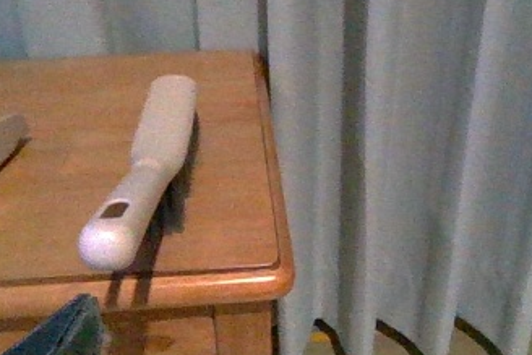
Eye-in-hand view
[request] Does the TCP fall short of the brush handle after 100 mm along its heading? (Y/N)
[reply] Y
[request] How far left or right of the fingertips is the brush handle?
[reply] left: 97 mm
